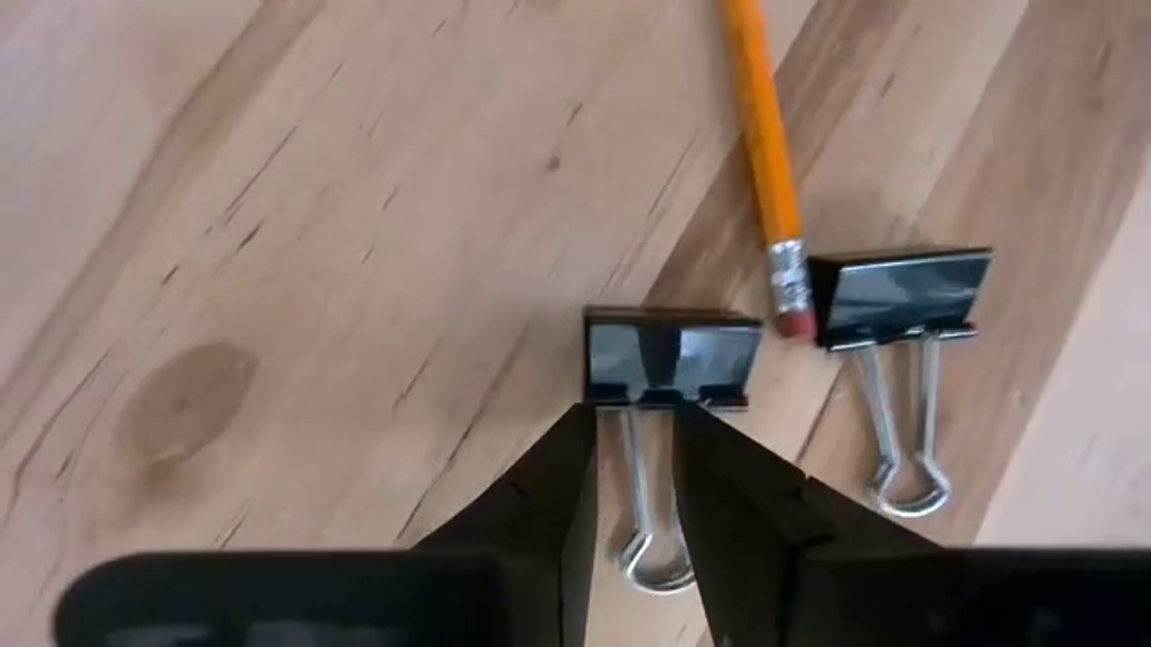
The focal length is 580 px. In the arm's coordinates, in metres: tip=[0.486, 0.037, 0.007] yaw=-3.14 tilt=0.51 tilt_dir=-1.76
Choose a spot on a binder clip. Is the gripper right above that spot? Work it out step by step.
Binder clip: at (892, 297)
Where the gripper would land: (637, 422)
Gap right in the image ≈ 0.050 m
Gap up in the image ≈ 0.025 m
Image right, in the arm's axes = (cos(yaw), sin(yaw)) = (cos(-3.14), sin(-3.14)) = (-1.000, -0.002)
Image up, in the arm's axes = (-sin(yaw), cos(yaw)) = (0.002, -1.000)
Move = gap right * image right + gap up * image up = 0.050 * (-1.000, -0.002) + 0.025 * (0.002, -1.000) = (-0.050, -0.025) m
Target = tip + move = (0.486, 0.037) + (-0.050, -0.025) = (0.436, 0.012) m
Length of the move = sqrt((-0.050)^2 + (-0.025)^2) = 0.056 m
Lined up (within 0.02 m)? 0.056 >= 0.02, so no
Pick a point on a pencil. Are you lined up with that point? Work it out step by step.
Pencil: at (765, 141)
Where the gripper would land: (637, 422)
Gap right in the image ≈ 0.026 m
Gap up in the image ≈ 0.057 m
Image right, in the arm's axes = (cos(yaw), sin(yaw)) = (cos(-3.14), sin(-3.14)) = (-1.000, -0.002)
Image up, in the arm's axes = (-sin(yaw), cos(yaw)) = (0.002, -1.000)
Move = gap right * image right + gap up * image up = 0.026 * (-1.000, -0.002) + 0.057 * (0.002, -1.000) = (-0.026, -0.057) m
Target = tip + move = (0.486, 0.037) + (-0.026, -0.057) = (0.460, -0.020) m
Length of the move = sqrt((-0.026)^2 + (-0.057)^2) = 0.063 m
Lined up (within 0.02 m)? 0.063 >= 0.02, so no
